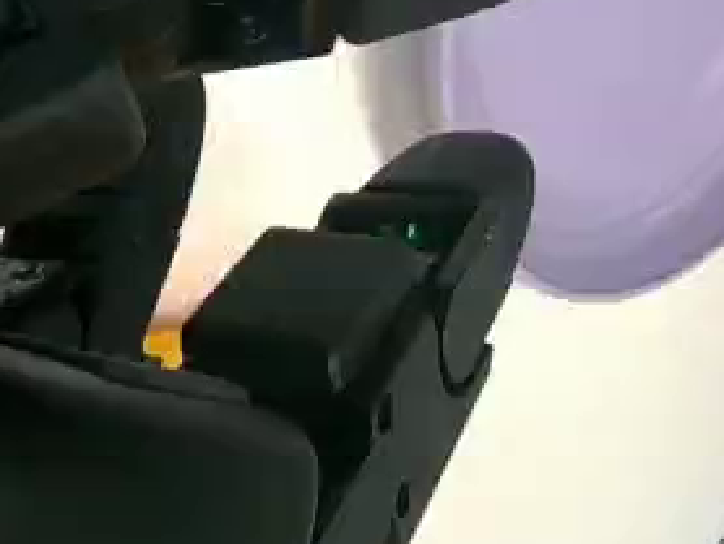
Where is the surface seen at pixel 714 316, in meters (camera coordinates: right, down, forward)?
(0.142, 0.017, 0.417)

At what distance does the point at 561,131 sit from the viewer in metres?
0.30

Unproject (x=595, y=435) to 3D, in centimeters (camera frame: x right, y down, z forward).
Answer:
(8.9, 6.3, 40.0)

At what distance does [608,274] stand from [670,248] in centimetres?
3.1

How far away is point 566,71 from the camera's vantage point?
291mm

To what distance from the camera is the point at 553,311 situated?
34.6 cm

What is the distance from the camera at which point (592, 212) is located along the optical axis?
324 mm

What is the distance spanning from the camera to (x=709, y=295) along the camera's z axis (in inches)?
15.99

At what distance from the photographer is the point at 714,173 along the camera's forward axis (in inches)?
13.62

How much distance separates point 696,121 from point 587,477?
0.15 m

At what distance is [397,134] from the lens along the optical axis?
26.9 cm

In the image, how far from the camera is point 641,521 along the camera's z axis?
0.46 metres

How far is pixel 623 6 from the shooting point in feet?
0.97

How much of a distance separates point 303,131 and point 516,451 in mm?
169

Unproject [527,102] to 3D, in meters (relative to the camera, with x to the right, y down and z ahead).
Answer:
(0.046, -0.048, 0.286)
